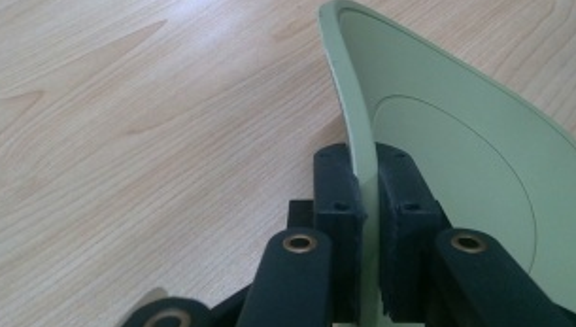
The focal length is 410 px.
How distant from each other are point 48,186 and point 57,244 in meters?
0.03

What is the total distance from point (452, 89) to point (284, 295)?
13.9cm

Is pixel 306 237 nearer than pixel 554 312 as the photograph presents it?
No

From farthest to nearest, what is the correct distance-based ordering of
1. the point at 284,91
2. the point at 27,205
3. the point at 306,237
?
1. the point at 284,91
2. the point at 27,205
3. the point at 306,237

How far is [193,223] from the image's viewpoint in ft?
0.56

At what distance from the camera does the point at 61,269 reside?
0.535 feet

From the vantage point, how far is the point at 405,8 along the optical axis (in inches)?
9.24

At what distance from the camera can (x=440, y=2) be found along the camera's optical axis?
0.24m

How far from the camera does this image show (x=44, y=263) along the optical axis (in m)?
0.16

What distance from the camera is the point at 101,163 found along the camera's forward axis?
0.19 m

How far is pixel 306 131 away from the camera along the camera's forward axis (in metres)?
0.19

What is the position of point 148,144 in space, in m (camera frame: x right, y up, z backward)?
(-0.063, 0.009, -0.190)

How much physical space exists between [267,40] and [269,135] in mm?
61

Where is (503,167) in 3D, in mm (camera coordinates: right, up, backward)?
(89, -2, -164)

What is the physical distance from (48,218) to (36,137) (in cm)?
4.3

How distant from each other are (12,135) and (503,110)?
22.0 cm

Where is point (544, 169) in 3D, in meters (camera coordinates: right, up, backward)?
(0.109, -0.002, -0.167)

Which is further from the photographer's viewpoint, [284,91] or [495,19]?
[495,19]

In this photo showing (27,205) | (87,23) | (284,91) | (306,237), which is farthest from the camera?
(87,23)

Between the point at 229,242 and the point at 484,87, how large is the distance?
128 mm

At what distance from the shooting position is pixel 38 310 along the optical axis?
15.5 centimetres

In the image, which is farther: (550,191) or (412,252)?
(550,191)

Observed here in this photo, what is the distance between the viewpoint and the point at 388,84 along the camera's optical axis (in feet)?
0.53
